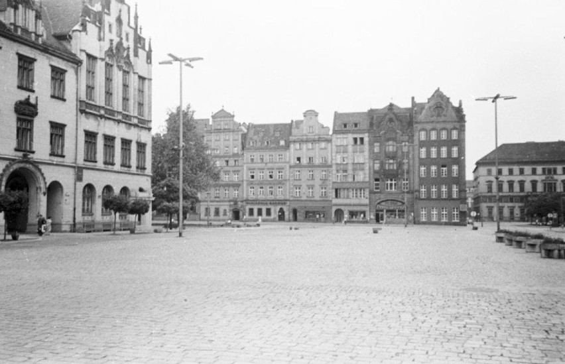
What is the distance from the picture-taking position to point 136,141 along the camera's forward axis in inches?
2061

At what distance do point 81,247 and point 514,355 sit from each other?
23.2 m

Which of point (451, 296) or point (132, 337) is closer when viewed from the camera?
point (132, 337)

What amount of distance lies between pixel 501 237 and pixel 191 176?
3590cm

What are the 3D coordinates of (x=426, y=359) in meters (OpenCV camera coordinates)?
(1.78, 2.21, 6.47)

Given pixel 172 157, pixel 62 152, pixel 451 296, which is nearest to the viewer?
pixel 451 296

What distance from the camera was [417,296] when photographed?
1134cm

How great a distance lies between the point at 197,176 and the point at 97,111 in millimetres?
18721

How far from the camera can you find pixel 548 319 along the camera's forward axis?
888 centimetres

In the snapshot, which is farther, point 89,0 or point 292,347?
point 89,0

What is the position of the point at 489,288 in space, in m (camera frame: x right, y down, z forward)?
(4.96, 2.56, 12.46)

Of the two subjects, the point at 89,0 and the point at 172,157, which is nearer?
the point at 89,0

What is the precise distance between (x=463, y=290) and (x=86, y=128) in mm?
39714

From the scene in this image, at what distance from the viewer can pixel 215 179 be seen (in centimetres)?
6962

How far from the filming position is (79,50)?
1737 inches

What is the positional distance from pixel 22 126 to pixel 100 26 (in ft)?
44.3

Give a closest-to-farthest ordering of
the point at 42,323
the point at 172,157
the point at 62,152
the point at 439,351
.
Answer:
the point at 439,351 → the point at 42,323 → the point at 62,152 → the point at 172,157

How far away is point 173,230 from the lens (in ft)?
177

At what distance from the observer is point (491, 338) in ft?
24.8

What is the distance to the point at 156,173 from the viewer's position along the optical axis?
6106 cm

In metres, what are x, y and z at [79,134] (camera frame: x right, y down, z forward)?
(-17.20, -4.04, 44.03)

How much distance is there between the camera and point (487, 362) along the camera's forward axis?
6387 mm

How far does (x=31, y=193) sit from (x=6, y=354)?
119 feet
